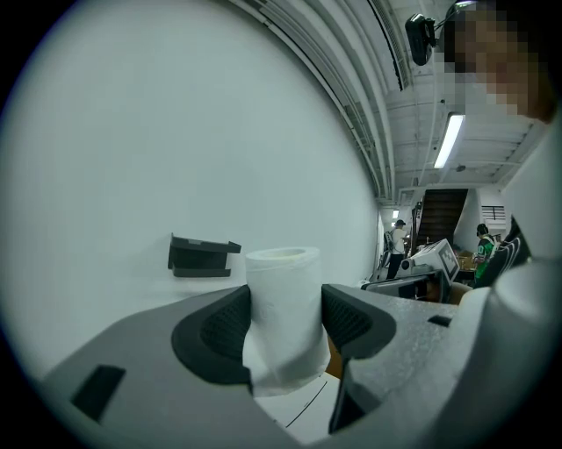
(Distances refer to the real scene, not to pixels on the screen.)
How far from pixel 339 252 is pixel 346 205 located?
0.468m

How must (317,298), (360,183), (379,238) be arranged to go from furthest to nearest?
(379,238), (360,183), (317,298)

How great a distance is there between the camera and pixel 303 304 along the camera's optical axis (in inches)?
2.96

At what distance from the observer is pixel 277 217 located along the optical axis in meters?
0.555

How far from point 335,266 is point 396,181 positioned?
301.2cm

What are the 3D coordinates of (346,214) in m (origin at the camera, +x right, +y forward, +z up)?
(0.634, 1.239, 0.085)

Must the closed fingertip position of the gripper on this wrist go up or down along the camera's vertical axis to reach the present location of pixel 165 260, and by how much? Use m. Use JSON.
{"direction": "down", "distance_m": 0.043}

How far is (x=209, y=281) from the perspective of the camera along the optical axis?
1.163 ft

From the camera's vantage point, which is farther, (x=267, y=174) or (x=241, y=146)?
(x=267, y=174)

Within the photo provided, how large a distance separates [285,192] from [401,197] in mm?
4174

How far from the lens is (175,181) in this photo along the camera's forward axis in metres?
0.285

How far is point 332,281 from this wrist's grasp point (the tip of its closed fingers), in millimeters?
1106

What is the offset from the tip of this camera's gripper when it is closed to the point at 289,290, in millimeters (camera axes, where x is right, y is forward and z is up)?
(-4, -36, 13)

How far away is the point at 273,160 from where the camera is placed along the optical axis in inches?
21.03

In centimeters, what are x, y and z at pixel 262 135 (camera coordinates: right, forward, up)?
(-8.1, 48.6, 36.2)

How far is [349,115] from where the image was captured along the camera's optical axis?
47.49 inches

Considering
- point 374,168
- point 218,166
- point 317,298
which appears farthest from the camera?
point 374,168

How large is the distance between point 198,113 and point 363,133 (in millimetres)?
1933

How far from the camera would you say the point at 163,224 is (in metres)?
0.269

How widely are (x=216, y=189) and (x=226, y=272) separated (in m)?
0.242

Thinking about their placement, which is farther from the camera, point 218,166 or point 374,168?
point 374,168

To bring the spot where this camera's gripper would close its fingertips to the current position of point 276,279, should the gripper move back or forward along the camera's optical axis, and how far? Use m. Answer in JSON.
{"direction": "back", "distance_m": 0.035}

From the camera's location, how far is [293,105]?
631 millimetres

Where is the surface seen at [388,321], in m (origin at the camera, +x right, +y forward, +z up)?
(0.043, 0.038, -0.040)

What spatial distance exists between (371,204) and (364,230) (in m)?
1.001

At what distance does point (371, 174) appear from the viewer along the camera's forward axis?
2.392 metres

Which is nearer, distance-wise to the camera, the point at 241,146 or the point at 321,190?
the point at 241,146
